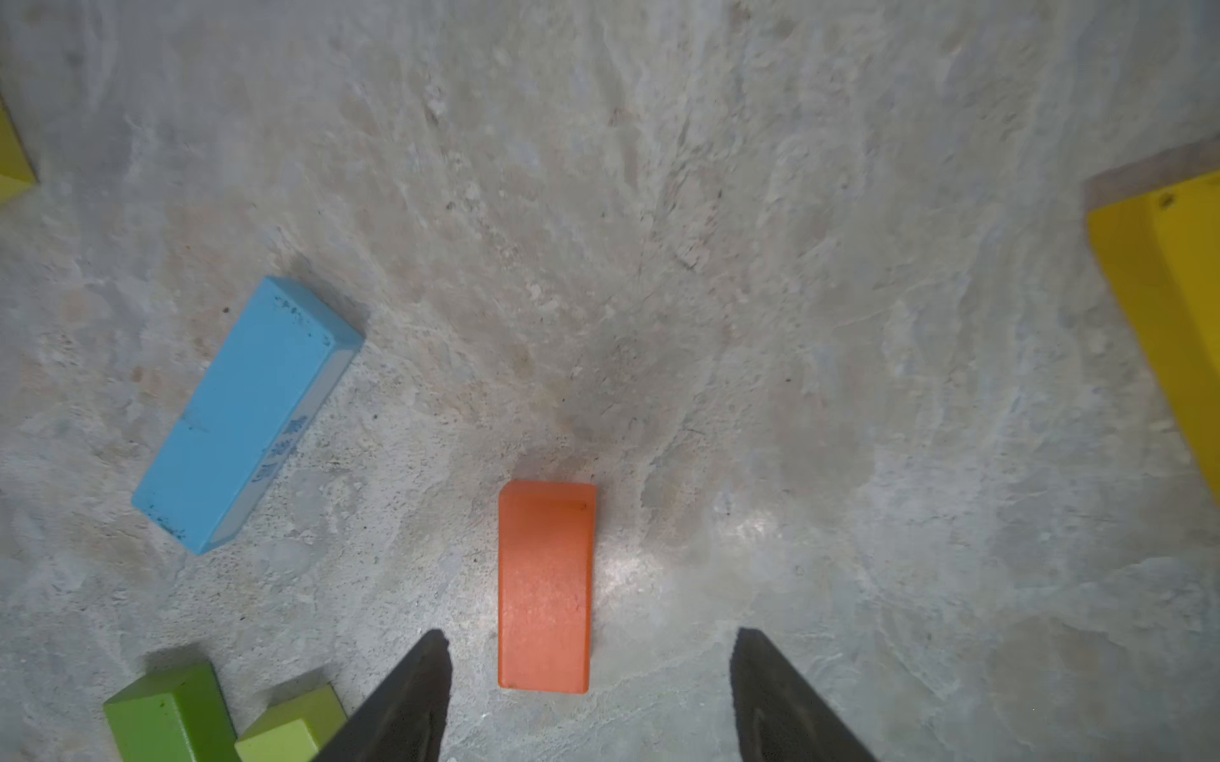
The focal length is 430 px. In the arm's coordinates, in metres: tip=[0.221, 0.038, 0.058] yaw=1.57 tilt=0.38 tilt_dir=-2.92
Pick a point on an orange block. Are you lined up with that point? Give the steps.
Orange block: pixel (548, 512)
Where the gripper would land: (607, 548)
Error right in the image ≈ -0.017 m
Error up in the image ≈ 0.017 m
Image right, in the arm's axes = (cos(yaw), sin(yaw)) = (cos(1.57), sin(1.57)) = (0.001, 1.000)
Image up, in the arm's axes = (-sin(yaw), cos(yaw)) = (-1.000, 0.001)
Move = error right · image right + error up · image up = -0.017 · (0.001, 1.000) + 0.017 · (-1.000, 0.001) = (-0.017, -0.017) m
New position = tip + move = (0.221, 0.038) + (-0.017, -0.017) = (0.204, 0.021) m
Distance to move = √((-0.017)² + (-0.017)²) = 0.024 m
Lined up (within 0.02 m)? 0.024 ≥ 0.02, so no
